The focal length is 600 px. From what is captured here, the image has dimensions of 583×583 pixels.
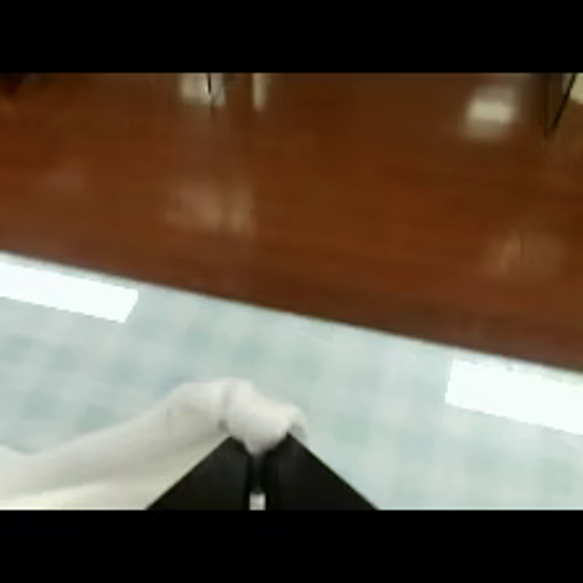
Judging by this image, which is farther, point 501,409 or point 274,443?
point 501,409

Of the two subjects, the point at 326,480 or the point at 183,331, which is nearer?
the point at 326,480

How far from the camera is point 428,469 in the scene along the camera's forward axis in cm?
68.1

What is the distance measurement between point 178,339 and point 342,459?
0.878 ft

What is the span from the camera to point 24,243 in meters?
0.949

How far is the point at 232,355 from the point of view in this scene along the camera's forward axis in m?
0.785

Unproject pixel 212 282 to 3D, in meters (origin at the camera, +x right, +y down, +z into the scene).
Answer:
(-0.061, -0.062, 0.886)

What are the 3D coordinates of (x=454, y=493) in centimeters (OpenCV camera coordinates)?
(22.3, 18.8, 66.3)

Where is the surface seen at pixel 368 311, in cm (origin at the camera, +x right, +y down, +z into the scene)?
(16.3, -1.9, 84.7)

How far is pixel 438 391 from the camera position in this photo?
743mm

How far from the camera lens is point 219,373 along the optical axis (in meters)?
0.767

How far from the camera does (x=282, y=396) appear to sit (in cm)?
74.4

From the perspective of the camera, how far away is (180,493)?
140 mm

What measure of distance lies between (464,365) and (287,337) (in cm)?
23.1

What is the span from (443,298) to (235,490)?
76.7 cm

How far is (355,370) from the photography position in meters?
0.767

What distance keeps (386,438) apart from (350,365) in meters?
0.110

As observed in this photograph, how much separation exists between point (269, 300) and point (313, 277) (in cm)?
7.9

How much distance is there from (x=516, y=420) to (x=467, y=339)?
136mm

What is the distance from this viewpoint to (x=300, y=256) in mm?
914
